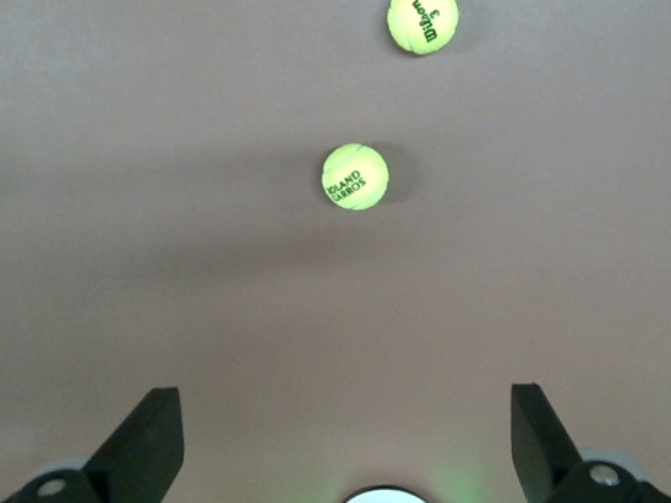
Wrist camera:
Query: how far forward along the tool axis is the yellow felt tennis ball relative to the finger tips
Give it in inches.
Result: About 15.9 in
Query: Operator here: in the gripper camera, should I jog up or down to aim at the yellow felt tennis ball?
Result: Up
